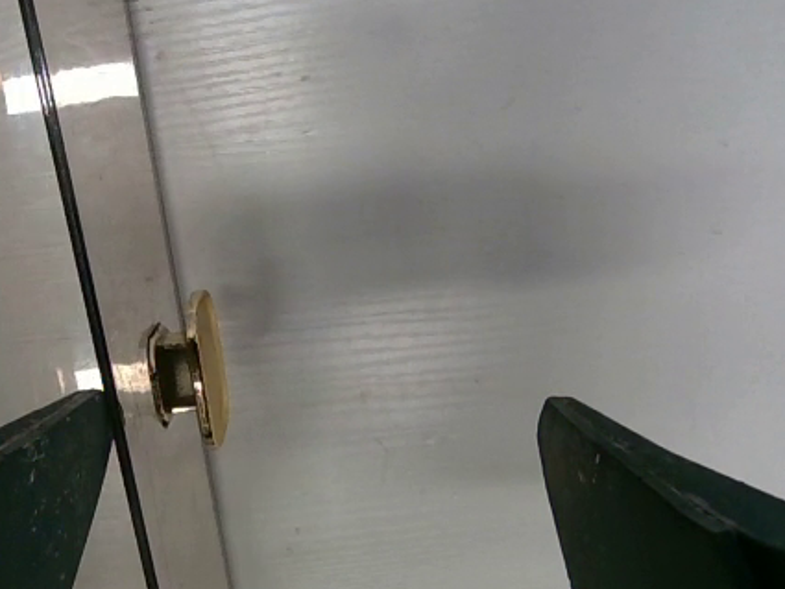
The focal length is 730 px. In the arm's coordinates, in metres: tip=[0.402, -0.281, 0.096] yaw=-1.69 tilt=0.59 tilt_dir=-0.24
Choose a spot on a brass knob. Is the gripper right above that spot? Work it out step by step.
Brass knob: pixel (185, 360)
Going straight down, the gripper lands at: (318, 314)
Error right in the image ≈ -0.032 m
Error up in the image ≈ 0.002 m
Image right, in the arm's axes = (cos(yaw), sin(yaw)) = (cos(-1.69), sin(-1.69)) = (-0.119, -0.993)
Image up, in the arm's axes = (-sin(yaw), cos(yaw)) = (0.993, -0.119)
Move = error right × image right + error up × image up = -0.032 × (-0.119, -0.993) + 0.002 × (0.993, -0.119) = (0.006, 0.032) m
Target = tip + move = (0.402, -0.281) + (0.006, 0.032) = (0.408, -0.249) m
Length of the move = √(0.006² + 0.032²) = 0.033 m
Lined up (within 0.02 m)? 0.033 ≥ 0.02, so no
